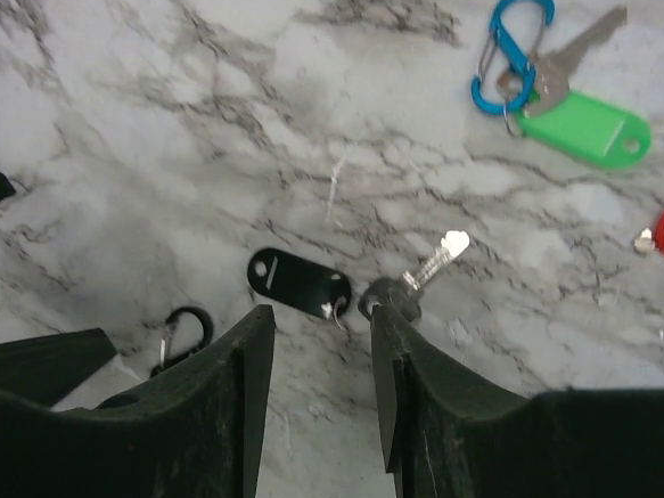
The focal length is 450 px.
Prompt: If the key near x=400, y=293 stays put and the green tag near x=599, y=133 is nudged so they separate, which way is the green tag near x=599, y=133 nudged, left or right, as the camera sees it?
a: left b: right
Response: b

Prompt: With a dark bar growing down from the image's top, would the green tag near x=599, y=133 stay uncovered longer than the black tag near x=316, y=290?
a: yes b: no
Response: b

Prompt: If the camera were rotated 180 degrees about its viewing axis, would the green tag near x=599, y=133 appear to the right of the gripper?
a: yes b: no
Response: b

